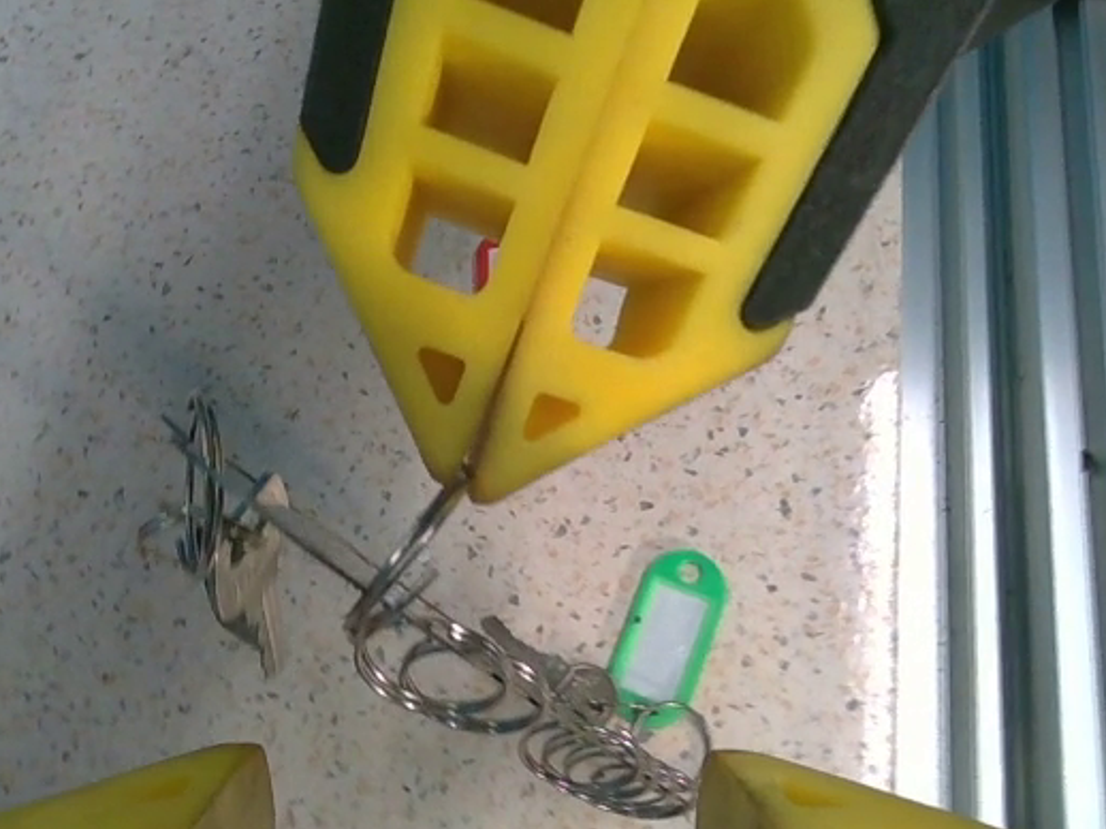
The longest visible dimension of the green tag at (665, 631) is 5cm.
The real width of the green tag at (665, 631) is roughly 2cm.
